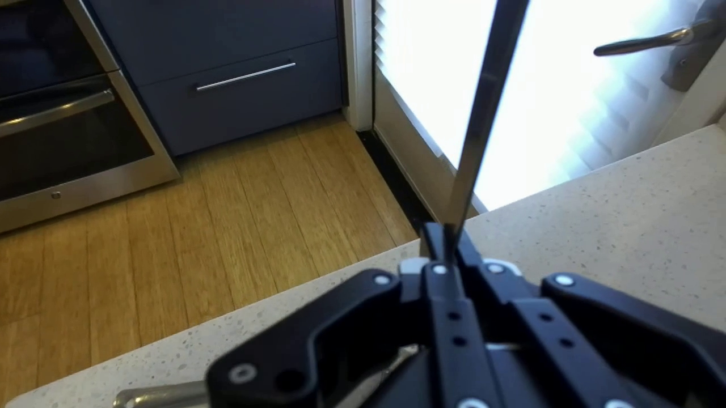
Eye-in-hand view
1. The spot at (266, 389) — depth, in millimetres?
~83 mm
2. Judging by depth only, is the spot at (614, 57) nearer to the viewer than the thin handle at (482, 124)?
no
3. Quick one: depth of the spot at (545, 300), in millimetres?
~104 mm
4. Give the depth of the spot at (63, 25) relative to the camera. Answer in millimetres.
~1054 mm
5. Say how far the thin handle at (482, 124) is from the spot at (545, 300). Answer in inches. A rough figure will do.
~2 in
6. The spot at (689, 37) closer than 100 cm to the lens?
yes
